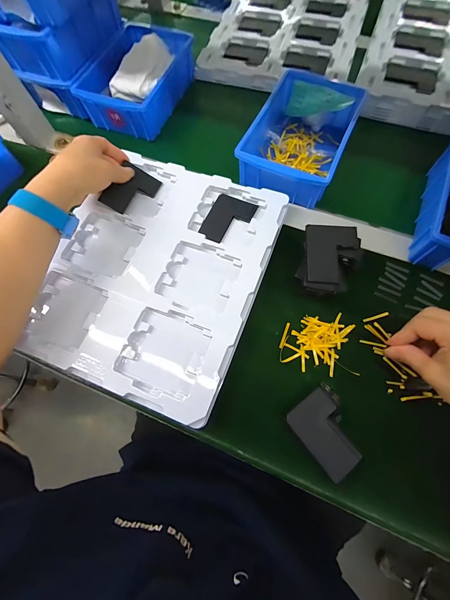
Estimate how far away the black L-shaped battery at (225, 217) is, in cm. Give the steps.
Endpoints: (239, 199), (214, 242)
Real size ≈ 7.0 cm
Apparent size = √((239 - 214)² + (242 - 199)²) = 50 px
Focal length ≈ 260 px
Depth = focal length · real size / apparent size = 260 · 7.0 / 50 = 36.4 cm
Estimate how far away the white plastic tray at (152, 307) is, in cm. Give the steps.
Endpoints: (196, 172), (108, 392)
Real size ≈ 31.3 cm
Apparent size = √((196 - 108)² + (392 - 172)²) = 237 px
Depth = focal length · real size / apparent size = 260 · 31.3 / 237 = 34.3 cm
